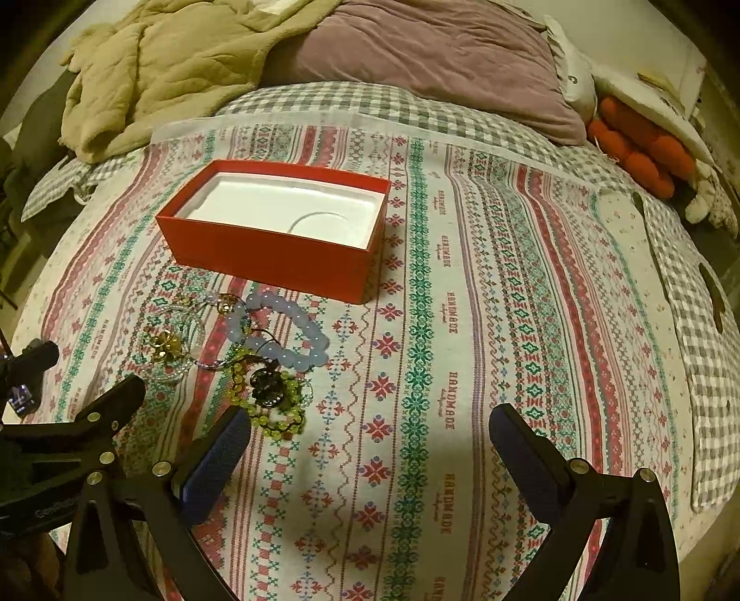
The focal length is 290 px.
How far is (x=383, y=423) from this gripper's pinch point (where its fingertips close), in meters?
0.053

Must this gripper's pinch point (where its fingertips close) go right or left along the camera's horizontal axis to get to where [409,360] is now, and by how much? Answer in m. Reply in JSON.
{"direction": "right", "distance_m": 0.025}

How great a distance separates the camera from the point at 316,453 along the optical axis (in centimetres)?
15.9

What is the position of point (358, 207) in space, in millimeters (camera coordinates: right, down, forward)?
(-11, -99, 225)

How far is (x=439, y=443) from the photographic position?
0.170 metres

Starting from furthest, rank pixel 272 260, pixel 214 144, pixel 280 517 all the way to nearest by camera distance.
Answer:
pixel 214 144, pixel 272 260, pixel 280 517

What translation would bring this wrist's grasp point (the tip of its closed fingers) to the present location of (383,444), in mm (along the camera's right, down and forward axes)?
(7, 37, 38)

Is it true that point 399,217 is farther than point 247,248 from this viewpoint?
Yes

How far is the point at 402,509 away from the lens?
14.6 centimetres

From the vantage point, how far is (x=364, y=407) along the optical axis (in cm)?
18.0

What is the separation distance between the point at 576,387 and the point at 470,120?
0.442m

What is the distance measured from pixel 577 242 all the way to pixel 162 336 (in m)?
0.465

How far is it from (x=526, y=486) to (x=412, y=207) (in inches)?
10.91

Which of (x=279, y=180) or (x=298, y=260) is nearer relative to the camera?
(x=298, y=260)

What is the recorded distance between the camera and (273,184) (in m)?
0.228

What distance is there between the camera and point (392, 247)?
256mm

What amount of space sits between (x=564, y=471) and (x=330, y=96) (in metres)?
0.538

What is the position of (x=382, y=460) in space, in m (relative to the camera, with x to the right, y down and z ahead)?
(0.007, 0.083, 0.161)

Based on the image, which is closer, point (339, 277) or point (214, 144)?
point (339, 277)

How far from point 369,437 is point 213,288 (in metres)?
0.169

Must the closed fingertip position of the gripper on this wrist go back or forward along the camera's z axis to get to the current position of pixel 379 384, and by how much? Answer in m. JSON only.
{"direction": "forward", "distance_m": 0.059}

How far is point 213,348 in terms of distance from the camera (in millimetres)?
186

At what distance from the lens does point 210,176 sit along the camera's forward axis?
21.9 centimetres

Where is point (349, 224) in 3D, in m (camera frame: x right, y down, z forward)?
(-0.017, -0.080, 0.216)

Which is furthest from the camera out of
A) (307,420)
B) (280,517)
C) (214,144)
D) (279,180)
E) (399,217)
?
(214,144)

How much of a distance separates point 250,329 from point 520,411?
20.8cm

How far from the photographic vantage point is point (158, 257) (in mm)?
217
